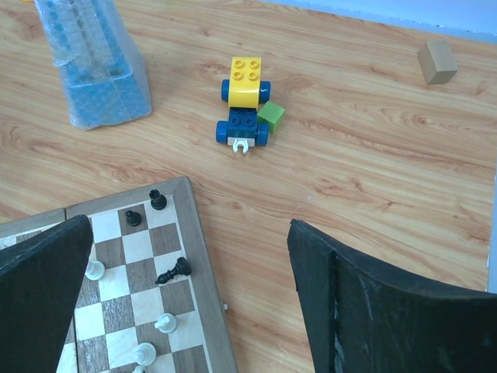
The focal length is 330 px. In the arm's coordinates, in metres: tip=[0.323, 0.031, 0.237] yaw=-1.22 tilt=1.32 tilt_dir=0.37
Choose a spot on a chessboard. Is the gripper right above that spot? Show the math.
Chessboard: pixel (121, 305)
Going straight down, the gripper lands at: (210, 289)
Offset right in the picture: about -0.087 m
Offset up in the picture: about -0.015 m
Picture right, in the arm's axes = (cos(yaw), sin(yaw)) = (cos(-1.22), sin(-1.22)) = (0.344, -0.939)
Picture up, in the arm's axes = (-sin(yaw), cos(yaw)) = (0.939, 0.344)
Move = offset right * picture right + offset up * picture up = -0.087 * (0.344, -0.939) + (-0.015) * (0.939, 0.344) = (-0.044, 0.077) m
Goal = tip + move = (0.323, 0.031) + (-0.044, 0.077) = (0.279, 0.108) m
Length of the move = sqrt((-0.044)^2 + 0.077^2) = 0.089 m
Lined up (within 0.02 m)? 0.089 >= 0.02, so no
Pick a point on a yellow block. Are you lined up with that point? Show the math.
Yellow block: pixel (245, 67)
Going straight down, the gripper lands at: (210, 289)
Offset right in the picture: about 0.043 m
Offset up in the picture: about 0.219 m
Picture right, in the arm's axes = (cos(yaw), sin(yaw)) = (cos(-1.22), sin(-1.22)) = (0.344, -0.939)
Picture up, in the arm's axes = (-sin(yaw), cos(yaw)) = (0.939, 0.344)
Move = offset right * picture right + offset up * picture up = 0.043 * (0.344, -0.939) + 0.219 * (0.939, 0.344) = (0.220, 0.035) m
Goal = tip + move = (0.323, 0.031) + (0.220, 0.035) = (0.543, 0.066) m
Length of the move = sqrt(0.220^2 + 0.035^2) = 0.223 m
Lined up (within 0.02 m)? 0.223 >= 0.02, so no
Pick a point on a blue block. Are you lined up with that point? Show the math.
Blue block: pixel (242, 116)
Going straight down, the gripper lands at: (210, 289)
Offset right in the picture: about 0.040 m
Offset up in the picture: about 0.184 m
Picture right, in the arm's axes = (cos(yaw), sin(yaw)) = (cos(-1.22), sin(-1.22)) = (0.344, -0.939)
Picture up, in the arm's axes = (-sin(yaw), cos(yaw)) = (0.939, 0.344)
Move = offset right * picture right + offset up * picture up = 0.040 * (0.344, -0.939) + 0.184 * (0.939, 0.344) = (0.187, 0.026) m
Goal = tip + move = (0.323, 0.031) + (0.187, 0.026) = (0.510, 0.057) m
Length of the move = sqrt(0.187^2 + 0.026^2) = 0.189 m
Lined up (within 0.02 m)? 0.189 >= 0.02, so no
